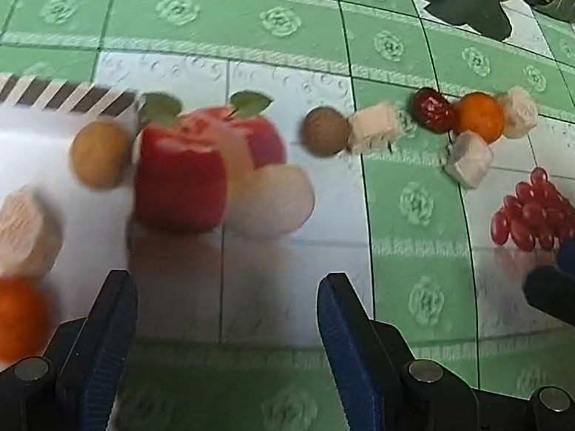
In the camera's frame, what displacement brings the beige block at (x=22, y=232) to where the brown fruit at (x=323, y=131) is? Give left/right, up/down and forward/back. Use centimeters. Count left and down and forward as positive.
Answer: [-12.1, -4.1, 4.2]
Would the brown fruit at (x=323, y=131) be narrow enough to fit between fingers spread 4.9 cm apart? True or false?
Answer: true
